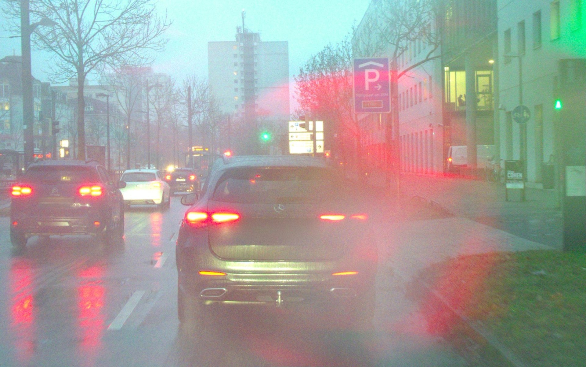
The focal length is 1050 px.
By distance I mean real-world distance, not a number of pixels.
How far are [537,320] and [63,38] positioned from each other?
119 feet

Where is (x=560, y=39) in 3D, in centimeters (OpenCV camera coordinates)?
(963, -496, 3744)

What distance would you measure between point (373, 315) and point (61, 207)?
36.4ft

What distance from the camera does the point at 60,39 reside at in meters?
42.9

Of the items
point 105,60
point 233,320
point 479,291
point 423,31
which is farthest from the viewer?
point 105,60

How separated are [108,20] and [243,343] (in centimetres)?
3773

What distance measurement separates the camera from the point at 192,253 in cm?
879

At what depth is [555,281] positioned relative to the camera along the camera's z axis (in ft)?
36.3

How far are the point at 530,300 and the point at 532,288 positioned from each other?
1006 mm

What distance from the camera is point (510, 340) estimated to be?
821cm

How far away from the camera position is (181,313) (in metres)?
8.65

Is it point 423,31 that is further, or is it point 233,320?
point 423,31

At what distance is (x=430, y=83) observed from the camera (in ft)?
246

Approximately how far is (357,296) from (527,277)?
3.77 meters

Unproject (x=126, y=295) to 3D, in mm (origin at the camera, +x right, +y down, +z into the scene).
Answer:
(-1359, 950, 8641)

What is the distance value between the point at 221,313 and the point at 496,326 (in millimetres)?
2343

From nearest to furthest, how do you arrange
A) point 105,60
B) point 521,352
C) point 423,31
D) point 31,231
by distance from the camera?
point 521,352
point 31,231
point 423,31
point 105,60

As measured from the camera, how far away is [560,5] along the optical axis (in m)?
37.2

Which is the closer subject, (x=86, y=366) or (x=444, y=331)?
(x=86, y=366)

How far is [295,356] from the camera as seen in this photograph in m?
8.68

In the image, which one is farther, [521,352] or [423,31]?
[423,31]

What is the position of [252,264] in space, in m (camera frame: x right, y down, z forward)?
(-0.33, 0.70, 8.79)

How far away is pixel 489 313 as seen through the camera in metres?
9.23
